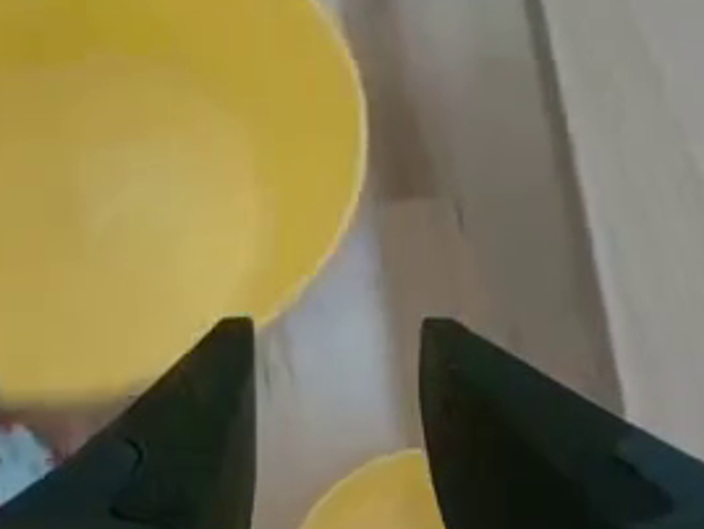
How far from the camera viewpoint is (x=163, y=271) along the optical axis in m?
0.182

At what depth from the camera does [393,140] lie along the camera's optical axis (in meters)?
0.386

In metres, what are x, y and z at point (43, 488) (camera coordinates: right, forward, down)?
(-0.024, 0.063, 0.017)

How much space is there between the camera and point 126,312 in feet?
0.575

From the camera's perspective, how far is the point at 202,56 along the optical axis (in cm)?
19.3

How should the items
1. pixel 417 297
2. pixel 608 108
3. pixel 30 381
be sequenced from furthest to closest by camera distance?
pixel 417 297, pixel 608 108, pixel 30 381

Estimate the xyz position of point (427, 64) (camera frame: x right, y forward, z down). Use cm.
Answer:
(3.4, 39.5, -9.3)

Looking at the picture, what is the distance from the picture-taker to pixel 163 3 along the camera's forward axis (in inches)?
7.42

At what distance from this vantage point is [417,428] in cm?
36.6

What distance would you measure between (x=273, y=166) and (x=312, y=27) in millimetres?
31

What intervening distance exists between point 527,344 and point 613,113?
0.519 feet

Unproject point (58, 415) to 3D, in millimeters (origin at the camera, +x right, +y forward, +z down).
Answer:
(-121, 344, 62)

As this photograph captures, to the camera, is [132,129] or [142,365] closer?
[142,365]

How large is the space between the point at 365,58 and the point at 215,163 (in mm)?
213

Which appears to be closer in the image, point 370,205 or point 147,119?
point 147,119

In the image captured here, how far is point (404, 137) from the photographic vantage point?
0.387 m

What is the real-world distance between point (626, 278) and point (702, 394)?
3.4 cm

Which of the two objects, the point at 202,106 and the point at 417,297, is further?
the point at 417,297

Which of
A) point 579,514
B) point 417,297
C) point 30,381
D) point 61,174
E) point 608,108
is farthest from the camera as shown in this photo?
point 417,297

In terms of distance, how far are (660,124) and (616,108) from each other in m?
0.013

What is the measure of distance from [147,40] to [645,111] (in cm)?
13.8

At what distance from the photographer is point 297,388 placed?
1.184 ft

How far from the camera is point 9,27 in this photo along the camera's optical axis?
0.185 meters
